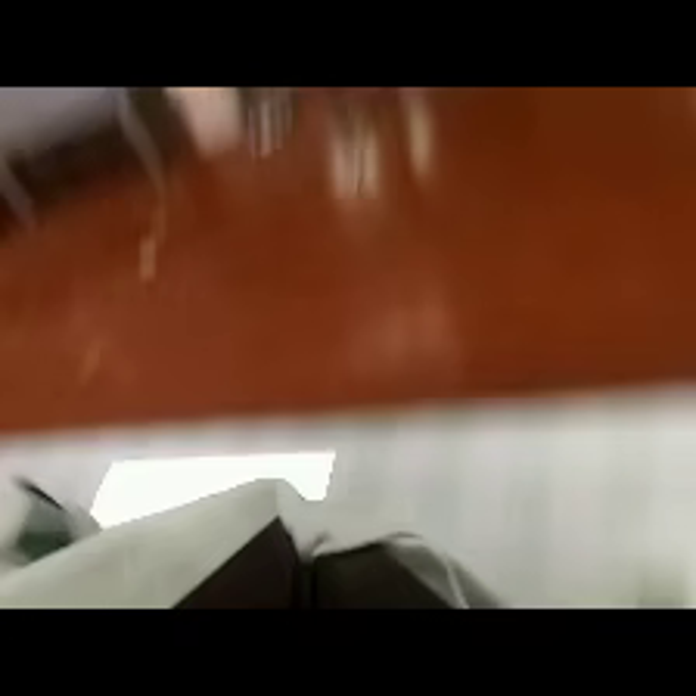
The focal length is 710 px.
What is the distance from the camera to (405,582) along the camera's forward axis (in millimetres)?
143
